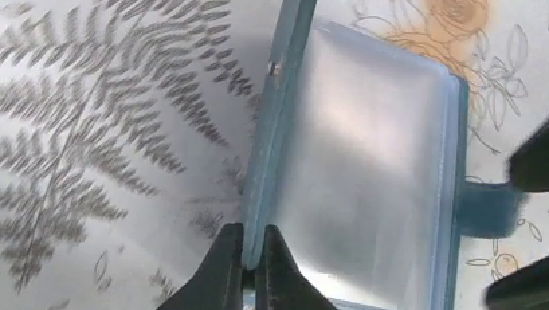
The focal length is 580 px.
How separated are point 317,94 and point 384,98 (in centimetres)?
2.6

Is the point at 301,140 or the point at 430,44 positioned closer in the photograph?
the point at 301,140

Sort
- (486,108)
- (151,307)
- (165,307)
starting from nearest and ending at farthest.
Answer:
(165,307)
(151,307)
(486,108)

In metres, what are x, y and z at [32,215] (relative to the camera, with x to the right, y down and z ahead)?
(-0.079, 0.020, 0.187)

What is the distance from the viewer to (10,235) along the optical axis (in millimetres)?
184

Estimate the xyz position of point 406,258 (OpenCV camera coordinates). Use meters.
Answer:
(0.043, 0.034, 0.191)

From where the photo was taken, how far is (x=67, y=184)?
0.630 feet

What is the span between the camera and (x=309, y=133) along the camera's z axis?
0.194 meters

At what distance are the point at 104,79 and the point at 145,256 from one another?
0.065m

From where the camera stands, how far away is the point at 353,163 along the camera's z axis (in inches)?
7.68

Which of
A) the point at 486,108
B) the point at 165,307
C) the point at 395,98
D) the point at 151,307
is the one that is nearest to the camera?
the point at 165,307

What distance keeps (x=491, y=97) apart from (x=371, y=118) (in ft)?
0.210

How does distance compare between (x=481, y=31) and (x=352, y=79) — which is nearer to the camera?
(x=352, y=79)

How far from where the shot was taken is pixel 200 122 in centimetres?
20.7

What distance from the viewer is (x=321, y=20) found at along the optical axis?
21.7 centimetres

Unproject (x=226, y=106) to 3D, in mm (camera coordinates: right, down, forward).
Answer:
(-18, -18, 211)

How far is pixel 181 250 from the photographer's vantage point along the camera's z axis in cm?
19.4

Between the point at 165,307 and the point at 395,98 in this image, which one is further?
the point at 395,98

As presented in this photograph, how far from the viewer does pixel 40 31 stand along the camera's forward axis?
20.5cm

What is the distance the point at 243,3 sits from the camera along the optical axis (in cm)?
22.4

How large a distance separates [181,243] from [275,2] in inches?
3.97

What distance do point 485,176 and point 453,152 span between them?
0.023 metres

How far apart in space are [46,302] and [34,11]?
0.103 meters
